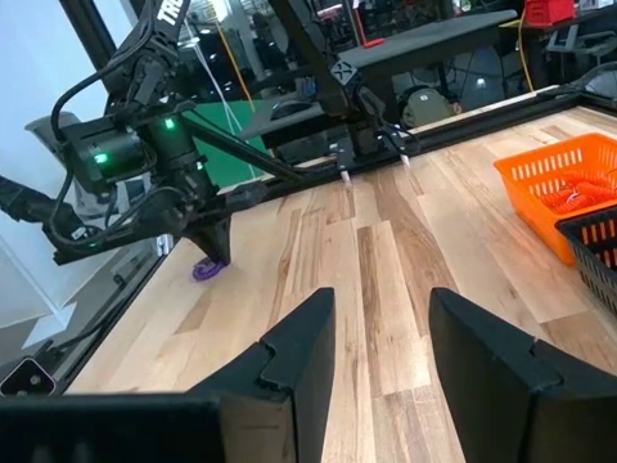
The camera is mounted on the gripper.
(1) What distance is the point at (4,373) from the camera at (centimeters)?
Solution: 41.1cm
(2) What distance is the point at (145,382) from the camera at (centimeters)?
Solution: 40.5cm
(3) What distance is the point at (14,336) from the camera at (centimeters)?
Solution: 283.7cm
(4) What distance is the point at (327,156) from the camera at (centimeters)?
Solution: 84.1cm
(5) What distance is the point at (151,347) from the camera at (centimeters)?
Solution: 45.5cm
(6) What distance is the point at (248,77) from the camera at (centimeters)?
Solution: 312.7cm
